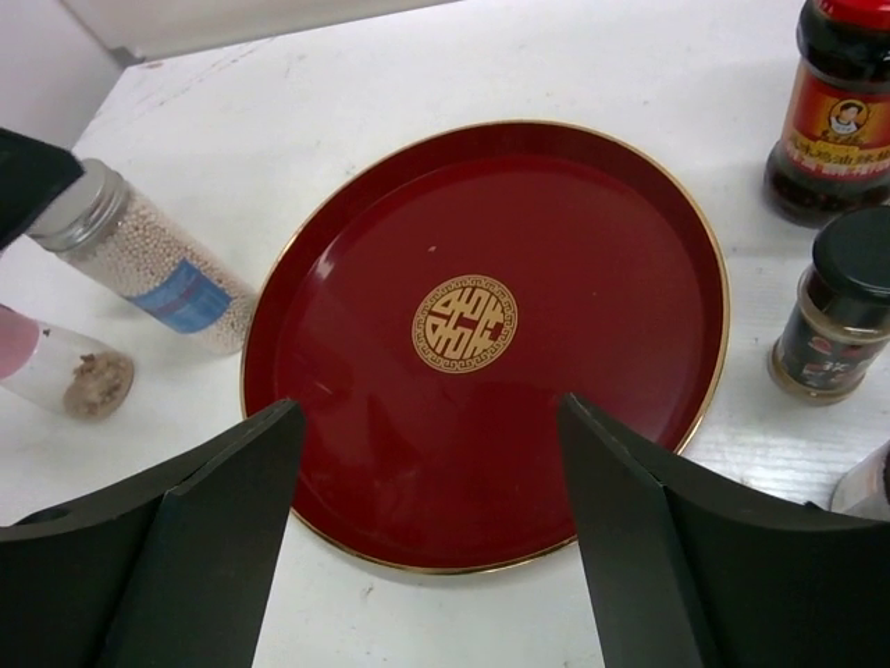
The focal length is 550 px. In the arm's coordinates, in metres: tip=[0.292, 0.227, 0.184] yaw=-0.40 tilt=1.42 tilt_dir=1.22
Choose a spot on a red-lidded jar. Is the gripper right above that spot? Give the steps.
Red-lidded jar: pixel (829, 160)
Where the gripper would land: (545, 528)
Offset right in the picture ~ 0.167 m
Offset up in the picture ~ 0.149 m
Picture right, in the arm's axes = (cos(yaw), sin(yaw)) = (cos(-0.40), sin(-0.40)) = (0.921, -0.389)
Picture up, in the arm's axes = (-sin(yaw), cos(yaw)) = (0.389, 0.921)
Move = offset right * picture right + offset up * picture up = 0.167 * (0.921, -0.389) + 0.149 * (0.389, 0.921) = (0.212, 0.072) m
Goal = tip + move = (0.292, 0.227) + (0.212, 0.072) = (0.504, 0.299) m
Distance to move = sqrt(0.212**2 + 0.072**2) = 0.224 m
Lined up (within 0.02 m)? 0.224 >= 0.02, so no
